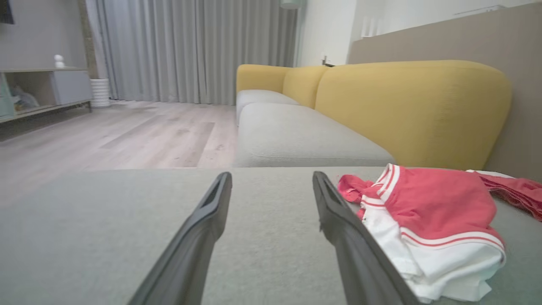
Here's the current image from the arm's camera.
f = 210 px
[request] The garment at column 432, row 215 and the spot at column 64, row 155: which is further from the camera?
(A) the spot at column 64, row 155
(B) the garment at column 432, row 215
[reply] (A)
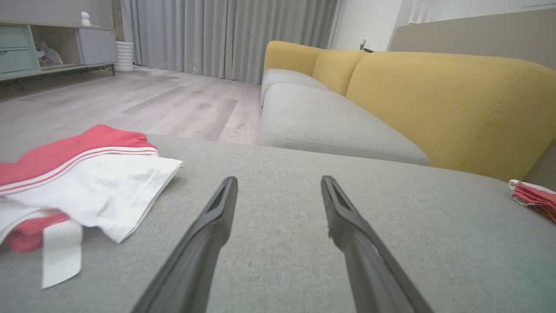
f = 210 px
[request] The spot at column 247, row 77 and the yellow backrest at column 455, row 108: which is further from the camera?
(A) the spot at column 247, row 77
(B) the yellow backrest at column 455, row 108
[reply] (A)
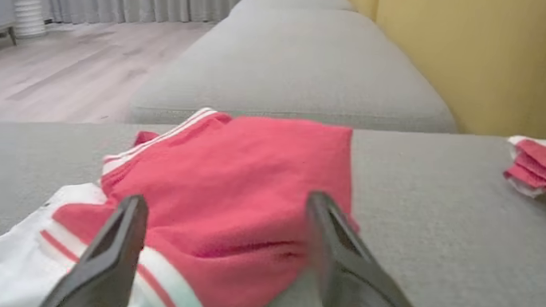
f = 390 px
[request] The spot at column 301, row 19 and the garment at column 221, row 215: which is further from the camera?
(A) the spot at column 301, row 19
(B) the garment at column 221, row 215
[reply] (A)
